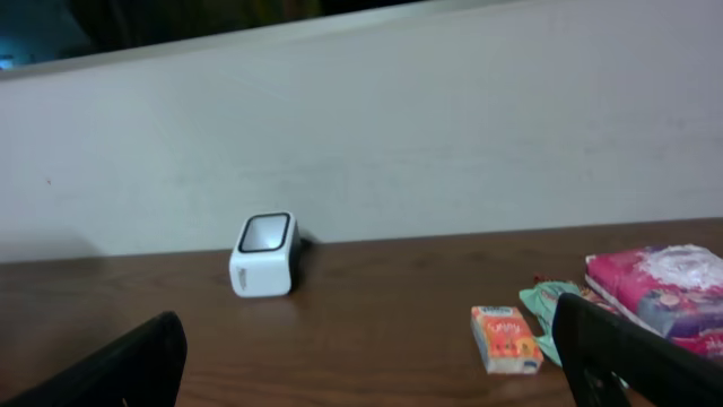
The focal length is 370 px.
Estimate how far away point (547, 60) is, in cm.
52.9
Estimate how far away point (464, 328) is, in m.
0.42
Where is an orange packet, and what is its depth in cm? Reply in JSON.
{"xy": [511, 352], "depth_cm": 34.8}
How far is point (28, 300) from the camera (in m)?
0.61
